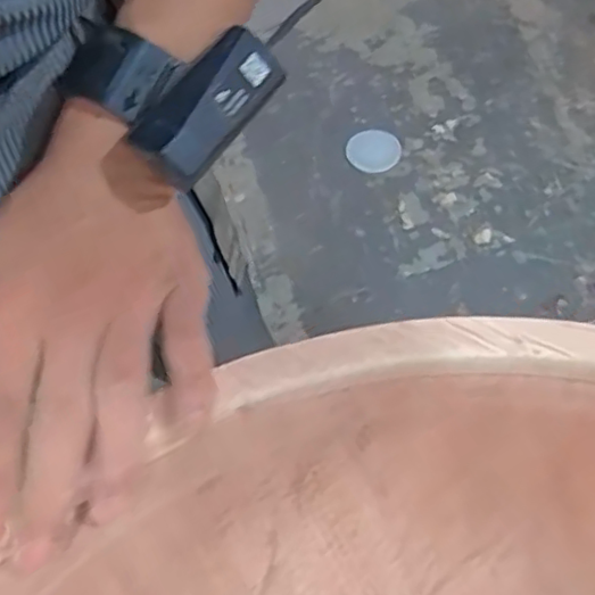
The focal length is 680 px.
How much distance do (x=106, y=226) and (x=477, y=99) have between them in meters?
1.390

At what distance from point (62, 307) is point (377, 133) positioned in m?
1.271

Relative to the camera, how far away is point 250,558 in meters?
0.275

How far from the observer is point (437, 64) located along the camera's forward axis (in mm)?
1569

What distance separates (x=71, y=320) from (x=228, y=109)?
4.05 inches

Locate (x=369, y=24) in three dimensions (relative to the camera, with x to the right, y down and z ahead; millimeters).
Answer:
(185, -707, 1675)

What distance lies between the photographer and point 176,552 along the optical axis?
0.910 feet

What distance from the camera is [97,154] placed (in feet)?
0.965

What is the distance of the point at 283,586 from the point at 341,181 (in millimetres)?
1206

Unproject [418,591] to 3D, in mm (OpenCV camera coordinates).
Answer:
(45, 106, 268)

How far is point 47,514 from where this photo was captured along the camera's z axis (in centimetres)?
26.1

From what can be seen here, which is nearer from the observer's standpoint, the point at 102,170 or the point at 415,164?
the point at 102,170

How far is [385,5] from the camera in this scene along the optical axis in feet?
5.555

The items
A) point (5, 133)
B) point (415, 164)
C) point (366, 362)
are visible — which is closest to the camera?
point (366, 362)

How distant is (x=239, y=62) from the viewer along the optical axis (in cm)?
27.7

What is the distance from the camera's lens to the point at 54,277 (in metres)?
0.274

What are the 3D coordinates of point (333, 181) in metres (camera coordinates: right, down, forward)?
(0.077, -0.247, 1.416)

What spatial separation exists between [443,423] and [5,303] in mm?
183

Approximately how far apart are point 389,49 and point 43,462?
1540mm

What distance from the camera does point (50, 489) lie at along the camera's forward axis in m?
0.261

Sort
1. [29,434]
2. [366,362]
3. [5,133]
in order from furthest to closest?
[5,133], [366,362], [29,434]

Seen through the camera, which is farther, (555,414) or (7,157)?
(7,157)

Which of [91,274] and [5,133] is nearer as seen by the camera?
[91,274]
